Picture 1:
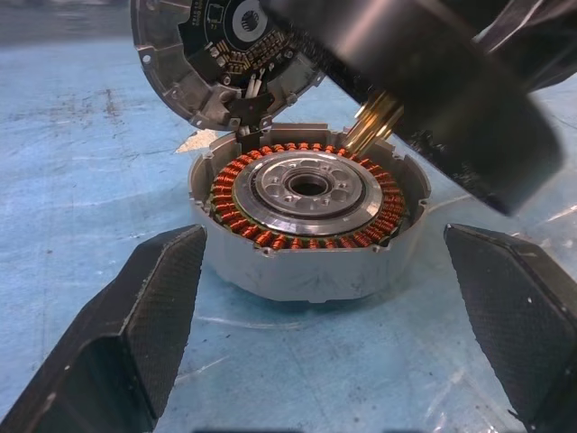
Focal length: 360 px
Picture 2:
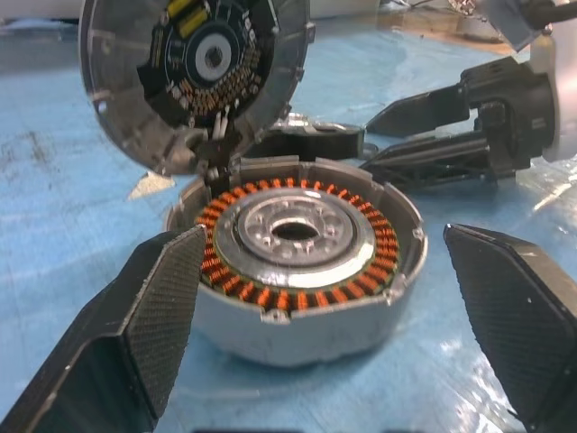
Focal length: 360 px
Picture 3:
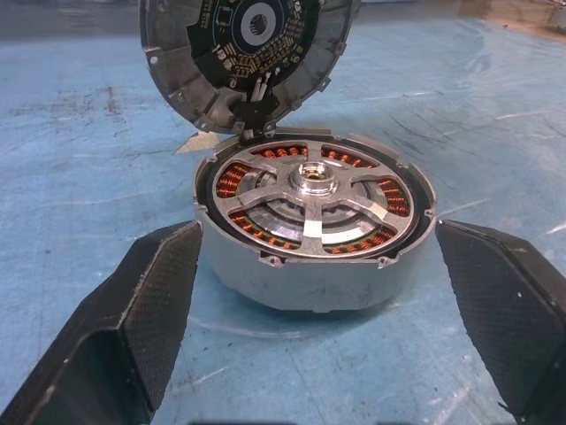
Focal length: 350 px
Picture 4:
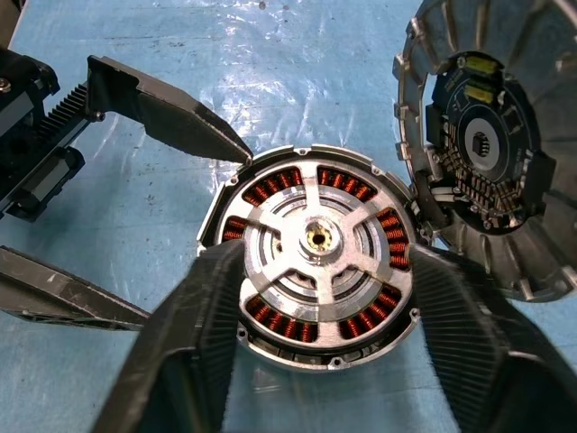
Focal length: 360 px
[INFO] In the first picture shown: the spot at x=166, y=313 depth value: 7.4 cm
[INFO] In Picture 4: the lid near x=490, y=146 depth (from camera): 10.1 cm
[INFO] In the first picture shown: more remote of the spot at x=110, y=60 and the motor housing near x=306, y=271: The spot at x=110, y=60
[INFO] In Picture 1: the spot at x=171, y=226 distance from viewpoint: 16.4 cm
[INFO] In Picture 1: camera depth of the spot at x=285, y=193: 13.8 cm
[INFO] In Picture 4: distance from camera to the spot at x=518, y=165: 9.1 cm
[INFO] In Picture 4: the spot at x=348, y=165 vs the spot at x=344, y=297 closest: The spot at x=344, y=297
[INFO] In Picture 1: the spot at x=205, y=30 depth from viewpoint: 13.0 cm
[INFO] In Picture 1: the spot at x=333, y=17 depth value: 6.1 cm
